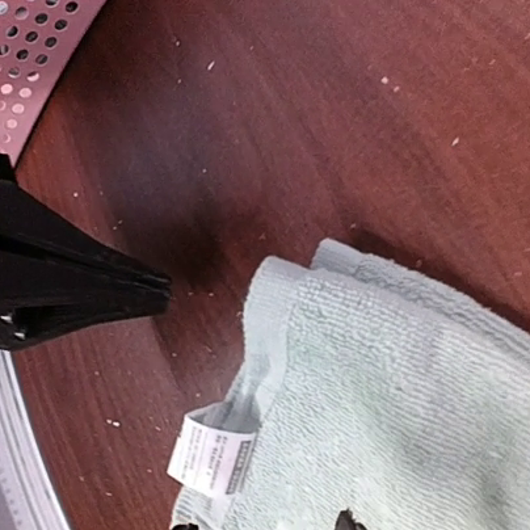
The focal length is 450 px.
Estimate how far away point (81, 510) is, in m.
0.27
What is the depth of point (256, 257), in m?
0.17
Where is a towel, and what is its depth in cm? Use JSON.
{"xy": [512, 487], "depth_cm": 9.8}
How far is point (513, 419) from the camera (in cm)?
9.8
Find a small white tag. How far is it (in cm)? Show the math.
Pixel: (209, 461)
Opposite edges: (176, 445), (244, 469)
Size in the image = √((244 − 176)² + (469 − 445)²) = 72 px
Actual size ≈ 2.5 cm
Distance = focal length × actual size ÷ size in the image = 450 × 2.5 ÷ 72 = 15.6 cm
